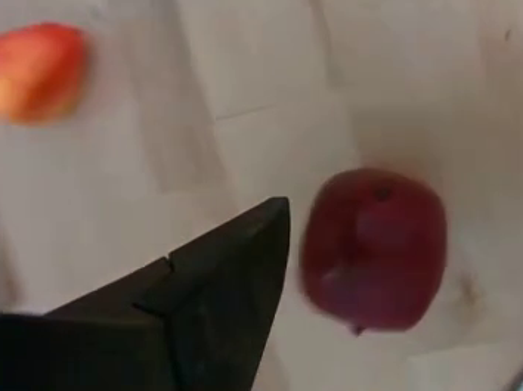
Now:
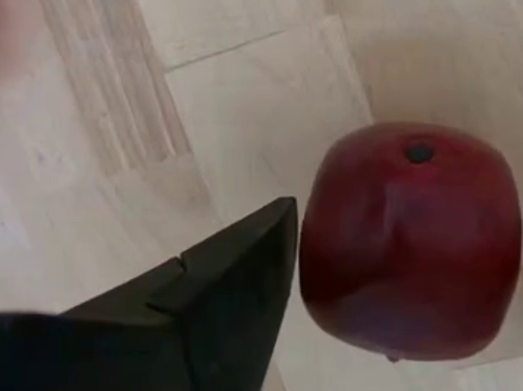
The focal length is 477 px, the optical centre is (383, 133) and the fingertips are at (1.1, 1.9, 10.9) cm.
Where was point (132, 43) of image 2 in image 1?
[191, 98]
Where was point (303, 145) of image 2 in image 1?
[309, 178]
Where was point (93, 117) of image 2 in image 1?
[156, 149]
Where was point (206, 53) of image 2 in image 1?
[245, 109]
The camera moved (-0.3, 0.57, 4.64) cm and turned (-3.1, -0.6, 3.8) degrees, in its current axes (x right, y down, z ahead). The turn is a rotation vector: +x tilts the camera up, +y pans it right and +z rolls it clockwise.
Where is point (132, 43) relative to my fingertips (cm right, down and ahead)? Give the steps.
Same point in image 1: (191, 98)
Lens distortion: small
Without the rotation = (191, 98) rotated by (3.1, 0.6, -3.8) degrees = (193, 85)
Parallax in x = 193 - 132 = 61 px
Pixels from centre = 193 - 383 = -190 px
Depth = (focal length * move right - pixels from centre * move ahead) / parallax = (477 * (-0.3) - (-190) * 4.64) / 61 = (-143.1 - (-881.6)) / 61 = 738.5 / 61 = 12.1 cm
Right of the camera = (x - centre x) * depth / focal length = (132 - 383) * 12.1 / 477 = -6.4 cm
Down from the camera = (y - centre y) * depth / focal length = (43 - 133) * 12.1 / 477 = -2.3 cm
Offset = (right, down, depth) - fingertips = (-6.4, -2.3, 12.1) - (1.1, 1.9, 10.9) = (-7.5, -4.2, 1.2) cm
Would closing now pinch that exact spot? no
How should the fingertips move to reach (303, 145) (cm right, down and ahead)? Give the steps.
Same point in image 1: (309, 178)
Lens distortion: small
Without the rotation = (309, 178) rotated by (3.1, 0.6, -3.8) degrees = (317, 157)
Parallax in x = 317 - 303 = 14 px
Pixels from centre = 317 - 383 = -66 px
Depth = (focal length * move right - pixels from centre * move ahead) / parallax = (477 * (-0.3) - (-66) * 4.64) / 14 = (-143.1 - (-306.24)) / 14 = 163.14 / 14 = 11.7 cm
Right of the camera = (x - centre x) * depth / focal length = (303 - 383) * 11.7 / 477 = -2.0 cm
Down from the camera = (y - centre y) * depth / focal length = (145 - 133) * 11.7 / 477 = 0.3 cm
Offset = (right, down, depth) - fingertips = (-2.0, 0.3, 11.7) - (1.1, 1.9, 10.9) = (-3.1, -1.6, 0.8) cm
Would closing now pinch that exact spot? maybe
